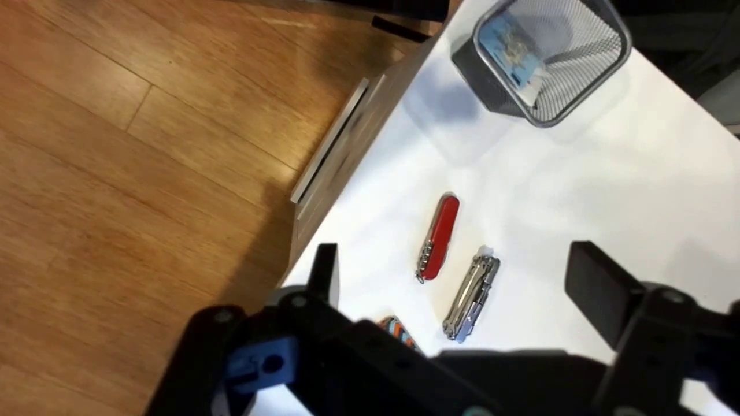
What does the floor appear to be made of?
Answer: Wood or wood-look planks
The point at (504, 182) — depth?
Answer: Roughly 44.0 cm
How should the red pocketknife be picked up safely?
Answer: Keep it folded shut and grip it gently across the sides of its handle.
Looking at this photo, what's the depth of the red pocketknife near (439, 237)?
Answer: Roughly 42.3 cm
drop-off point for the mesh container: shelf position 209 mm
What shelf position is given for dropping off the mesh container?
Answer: The drop-off shelf position is given as 209 mm.
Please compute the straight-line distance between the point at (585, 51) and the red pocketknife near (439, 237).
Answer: Roughly 21.0 cm
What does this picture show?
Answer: A gripper is held over a white tabletop with a red pocketknife, a silver multi-tool, a striped item and a mesh container on it, beside a wooden floor.
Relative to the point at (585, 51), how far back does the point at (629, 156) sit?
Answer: Roughly 8.7 cm
